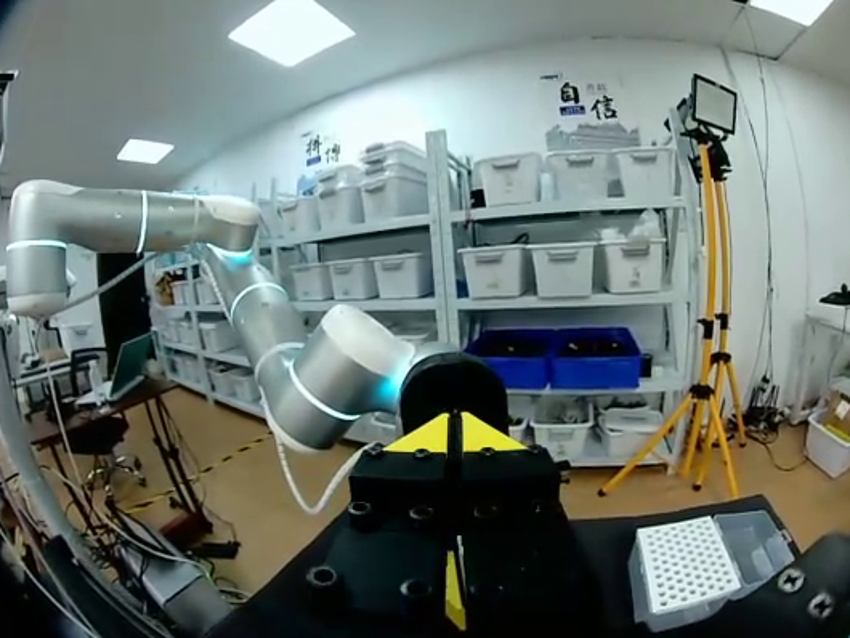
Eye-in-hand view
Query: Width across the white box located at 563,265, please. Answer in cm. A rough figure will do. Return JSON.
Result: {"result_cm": 25}
